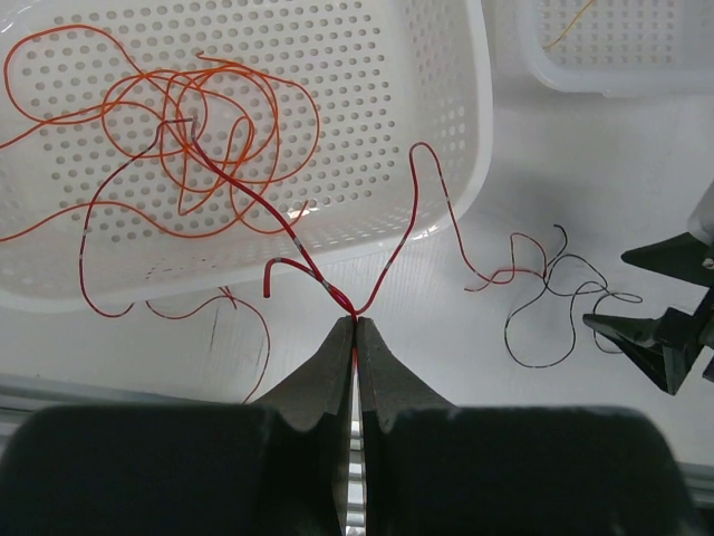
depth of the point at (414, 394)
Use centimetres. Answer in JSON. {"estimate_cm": 8.1}
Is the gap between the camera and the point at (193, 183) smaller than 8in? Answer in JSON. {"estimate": false}
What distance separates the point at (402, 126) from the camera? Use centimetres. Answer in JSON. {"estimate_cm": 37.0}
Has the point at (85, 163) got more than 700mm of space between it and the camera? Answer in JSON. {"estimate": false}
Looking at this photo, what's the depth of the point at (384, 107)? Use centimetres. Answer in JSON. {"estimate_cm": 36.5}
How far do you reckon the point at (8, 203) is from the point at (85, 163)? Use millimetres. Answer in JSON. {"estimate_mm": 57}
